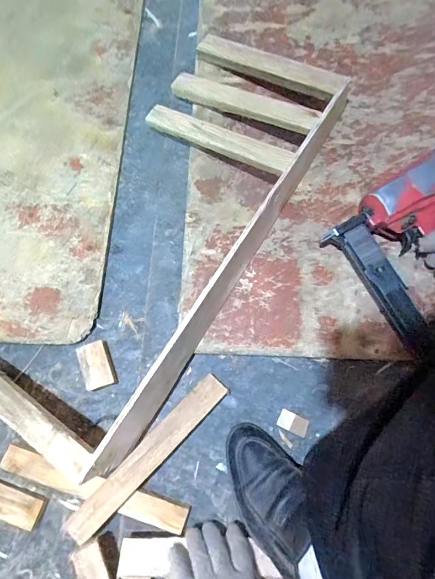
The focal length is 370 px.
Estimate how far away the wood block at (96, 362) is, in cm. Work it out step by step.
Endpoints: (89, 343), (102, 388)
True size ≈ 7.3 cm
Size in the image = √((102 − 89)² + (388 − 343)²) = 47 px
Depth = focal length × true size ÷ size in the image = 370 × 7.3 ÷ 47 = 57.5 cm
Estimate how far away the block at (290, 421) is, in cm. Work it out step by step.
Endpoints: (278, 416), (307, 430)
True size ≈ 4.7 cm
Size in the image = √((307 − 278)² + (430 − 416)²) = 32 px
Depth = focal length × true size ÷ size in the image = 370 × 4.7 ÷ 32 = 54.3 cm
